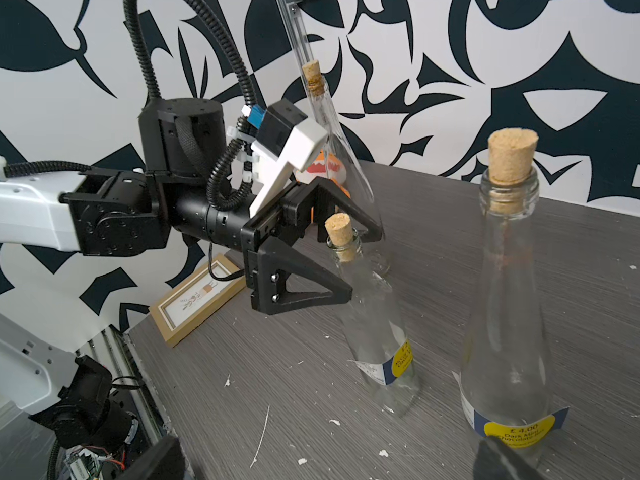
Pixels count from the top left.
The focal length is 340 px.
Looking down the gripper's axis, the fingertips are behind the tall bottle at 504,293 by 11.6 cm.
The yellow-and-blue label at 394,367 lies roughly 28.6 cm from the fingertips.
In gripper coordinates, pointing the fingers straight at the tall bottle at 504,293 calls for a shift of 10.4 cm to the right and 2.4 cm down.
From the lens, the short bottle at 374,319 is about 32.9 cm away.
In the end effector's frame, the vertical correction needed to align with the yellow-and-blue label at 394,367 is 17.5 cm down.
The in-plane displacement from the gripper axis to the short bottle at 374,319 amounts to 3.6 cm to the right and 10.9 cm down.
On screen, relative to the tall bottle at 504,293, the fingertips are lower.
